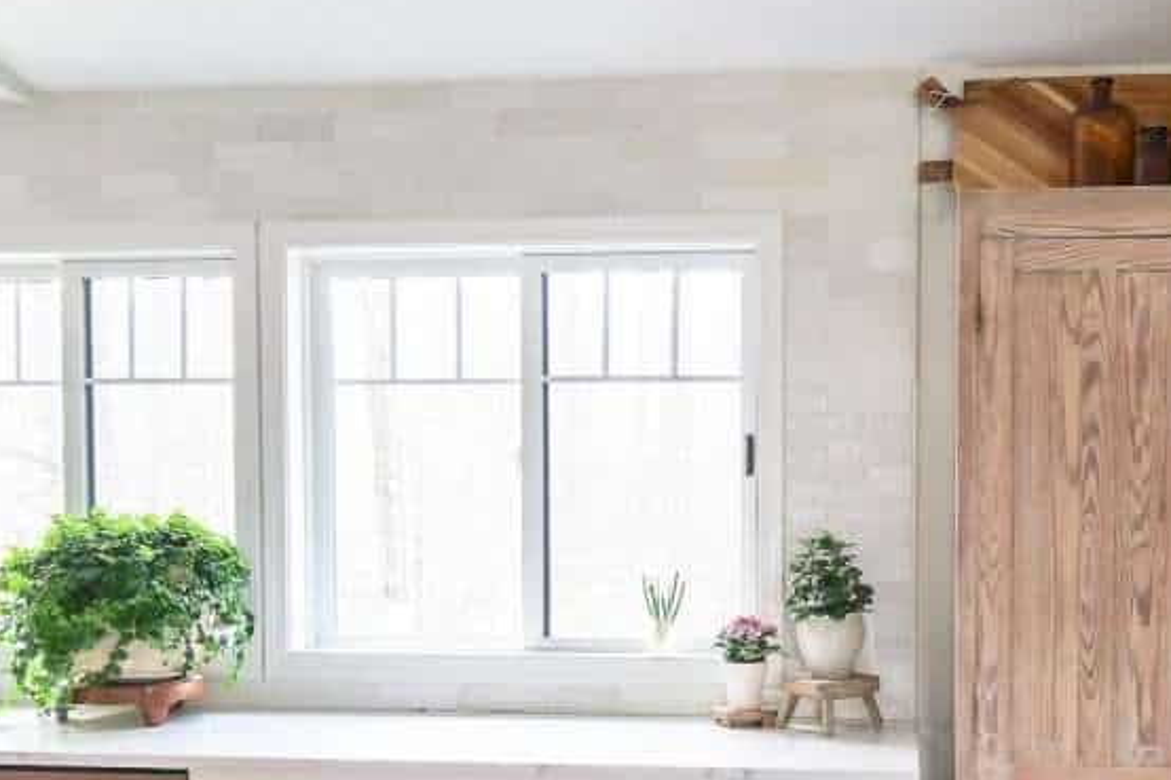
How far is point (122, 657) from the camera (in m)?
3.305
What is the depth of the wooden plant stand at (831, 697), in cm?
318.4
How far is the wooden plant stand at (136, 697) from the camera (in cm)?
331.4
